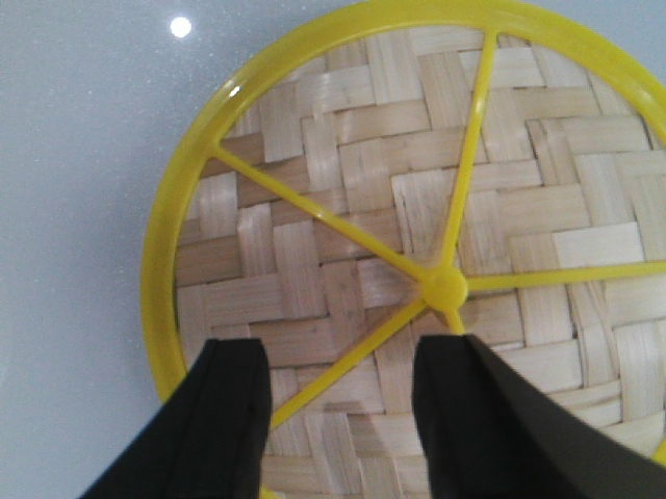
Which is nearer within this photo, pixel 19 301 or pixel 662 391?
pixel 662 391

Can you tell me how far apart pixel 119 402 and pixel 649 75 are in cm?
24.4

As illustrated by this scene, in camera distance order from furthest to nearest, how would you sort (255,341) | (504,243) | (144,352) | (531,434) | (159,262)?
1. (144,352)
2. (159,262)
3. (504,243)
4. (255,341)
5. (531,434)

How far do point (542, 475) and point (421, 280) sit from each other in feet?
0.324

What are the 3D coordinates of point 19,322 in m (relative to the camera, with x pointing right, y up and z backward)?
(-0.132, -0.036, -0.219)

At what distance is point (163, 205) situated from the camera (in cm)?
19.7

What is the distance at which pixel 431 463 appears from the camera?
0.097 meters

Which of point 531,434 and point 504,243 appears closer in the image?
point 531,434

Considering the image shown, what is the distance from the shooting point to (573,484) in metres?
0.065

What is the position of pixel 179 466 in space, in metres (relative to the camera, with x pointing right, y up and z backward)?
(-0.021, -0.032, -0.073)

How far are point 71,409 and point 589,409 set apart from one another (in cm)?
20.0

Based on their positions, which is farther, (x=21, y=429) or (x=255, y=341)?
(x=21, y=429)

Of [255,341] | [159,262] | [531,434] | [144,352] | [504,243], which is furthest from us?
[144,352]

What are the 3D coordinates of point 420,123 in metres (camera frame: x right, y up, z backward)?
(0.032, 0.041, -0.183)

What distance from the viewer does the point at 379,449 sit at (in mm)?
176

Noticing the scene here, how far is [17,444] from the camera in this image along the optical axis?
21.7cm

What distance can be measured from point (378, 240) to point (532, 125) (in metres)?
0.069

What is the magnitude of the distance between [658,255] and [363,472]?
0.414ft

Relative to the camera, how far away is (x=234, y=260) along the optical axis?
0.187m

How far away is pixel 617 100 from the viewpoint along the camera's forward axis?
0.187m

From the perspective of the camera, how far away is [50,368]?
0.714 ft

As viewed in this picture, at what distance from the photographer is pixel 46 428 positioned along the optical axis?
0.216 m

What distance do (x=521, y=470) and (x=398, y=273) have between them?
0.323 feet
